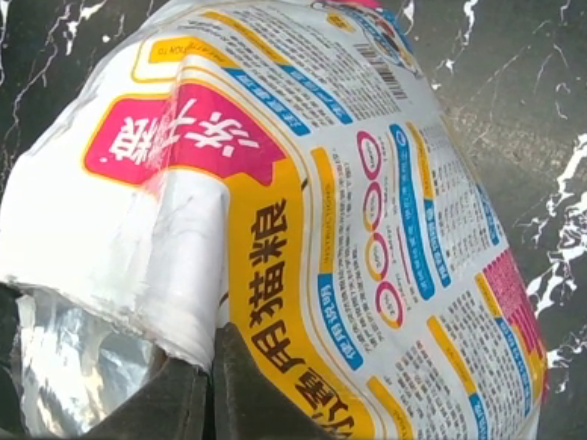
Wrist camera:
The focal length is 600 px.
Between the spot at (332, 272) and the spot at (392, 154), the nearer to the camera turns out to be the spot at (332, 272).
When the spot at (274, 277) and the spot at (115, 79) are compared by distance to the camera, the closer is the spot at (274, 277).
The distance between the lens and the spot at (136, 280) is 13.5 centimeters.
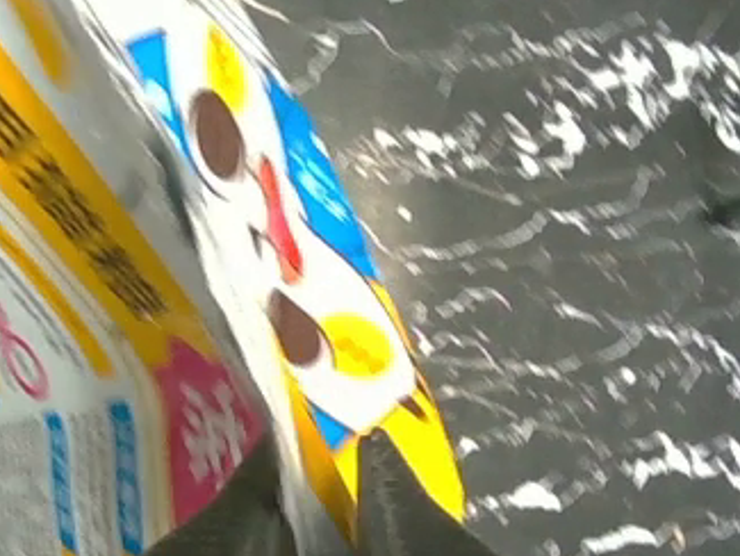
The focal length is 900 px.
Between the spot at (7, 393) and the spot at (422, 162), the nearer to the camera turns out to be the spot at (7, 393).
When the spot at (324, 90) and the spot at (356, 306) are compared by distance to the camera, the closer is the spot at (356, 306).
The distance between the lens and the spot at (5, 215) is 16.8 centimeters.
